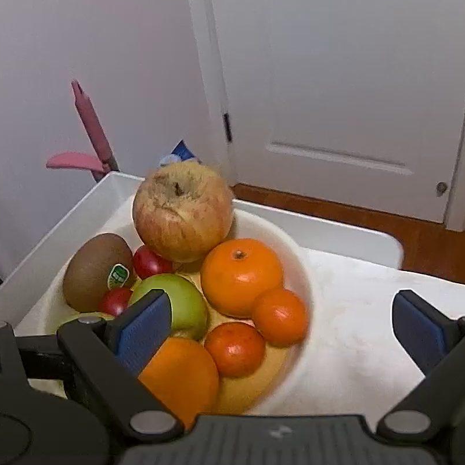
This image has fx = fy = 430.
The large wrinkled apple seen at column 184, row 211 is approximately 70 mm in width.
